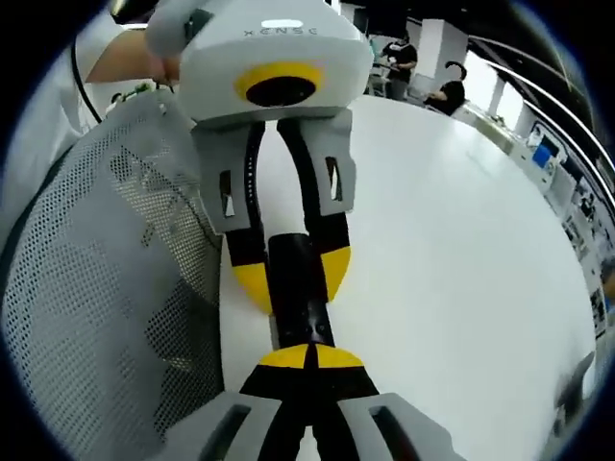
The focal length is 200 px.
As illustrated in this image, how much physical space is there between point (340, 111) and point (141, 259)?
0.208 meters

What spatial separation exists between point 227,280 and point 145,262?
0.299ft

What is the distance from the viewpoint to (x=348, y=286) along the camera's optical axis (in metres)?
0.166

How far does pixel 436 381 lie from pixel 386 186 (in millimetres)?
234

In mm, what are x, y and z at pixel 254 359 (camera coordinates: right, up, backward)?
(-40, -83, -128)

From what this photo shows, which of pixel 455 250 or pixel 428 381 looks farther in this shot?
pixel 455 250

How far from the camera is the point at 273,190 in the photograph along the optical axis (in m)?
0.231

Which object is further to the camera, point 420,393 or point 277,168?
point 277,168

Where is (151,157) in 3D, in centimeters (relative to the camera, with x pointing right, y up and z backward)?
(-18.2, 10.3, -16.5)

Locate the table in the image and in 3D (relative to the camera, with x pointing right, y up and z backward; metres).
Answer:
(461, 269), at (0.170, -0.026, -0.178)

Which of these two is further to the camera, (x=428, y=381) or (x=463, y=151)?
(x=463, y=151)

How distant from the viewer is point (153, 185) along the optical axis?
0.173m

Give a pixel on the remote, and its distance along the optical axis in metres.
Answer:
(297, 287), 0.147 metres

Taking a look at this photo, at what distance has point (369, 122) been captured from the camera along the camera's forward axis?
15.73 inches

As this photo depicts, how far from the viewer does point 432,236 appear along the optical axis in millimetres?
203

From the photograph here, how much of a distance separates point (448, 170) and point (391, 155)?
0.126m

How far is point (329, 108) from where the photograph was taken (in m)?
0.081

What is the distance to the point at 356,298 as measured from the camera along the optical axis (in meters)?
0.160

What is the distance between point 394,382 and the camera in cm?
11.9
